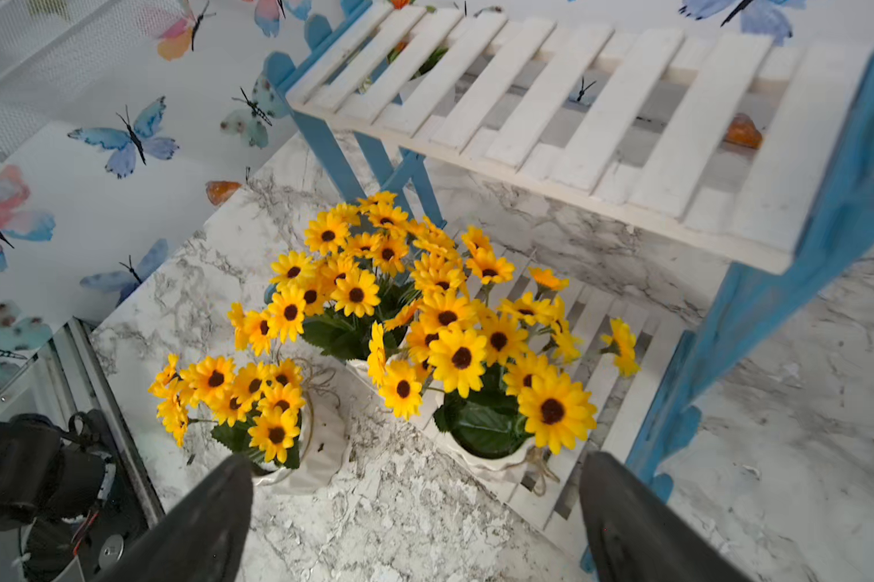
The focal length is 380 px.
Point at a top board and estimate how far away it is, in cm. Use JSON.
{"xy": [599, 115], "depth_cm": 17.0}
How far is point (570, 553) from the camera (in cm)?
31.0
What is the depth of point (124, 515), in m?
0.435
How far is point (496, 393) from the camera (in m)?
0.289
